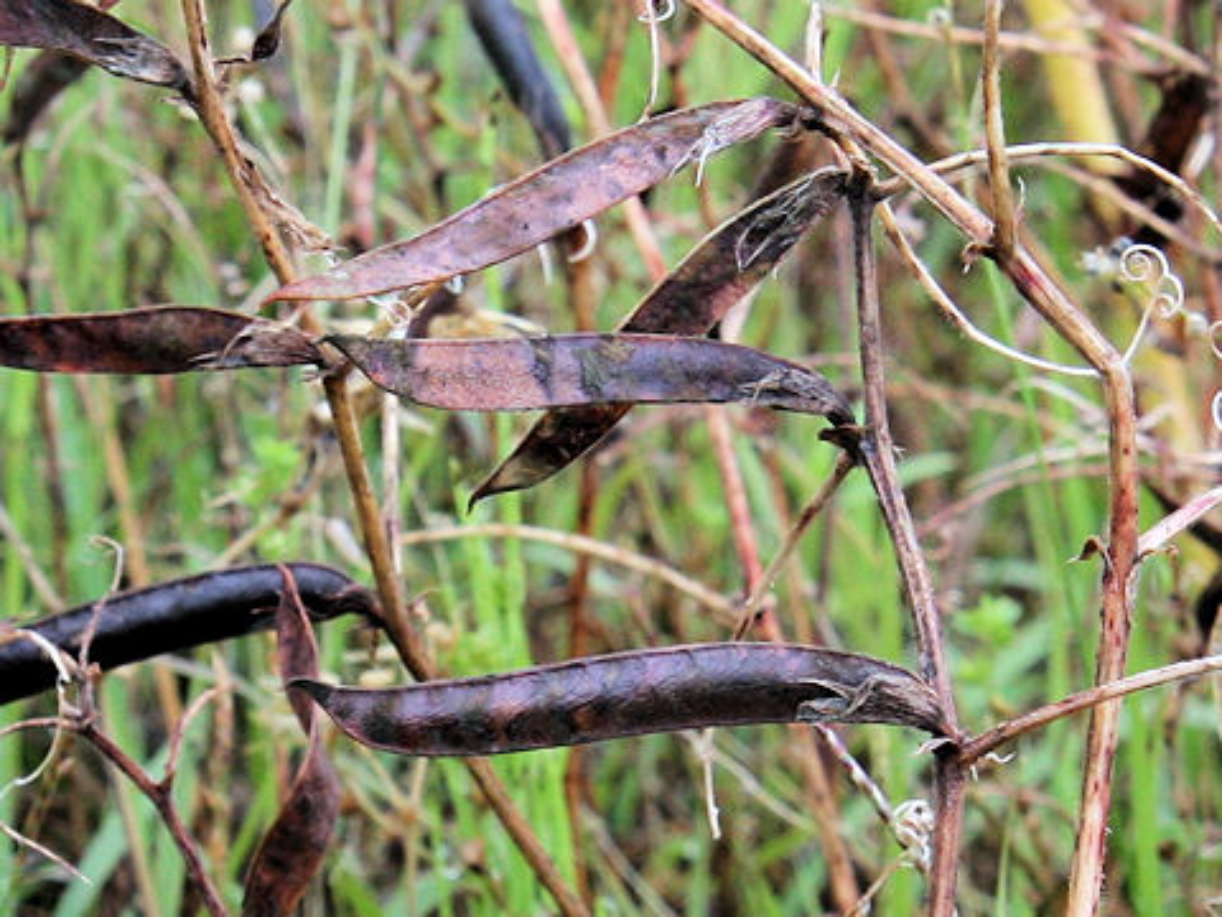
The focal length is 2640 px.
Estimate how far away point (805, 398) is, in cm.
18.3
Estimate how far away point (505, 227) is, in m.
0.182
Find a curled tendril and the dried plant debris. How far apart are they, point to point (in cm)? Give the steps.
Curled tendril: at (1154, 276), depth ≈ 23.4 cm
Dried plant debris: at (632, 701), depth ≈ 17.9 cm
Difference across the image ≈ 5.7 cm
Depth difference = 23.4 - 17.9 = 5.5 cm
Total distance = √(difference across the image² + depth difference²) = √(5.7² + 5.5²) = 7.9 cm
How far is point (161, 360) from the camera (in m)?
0.184
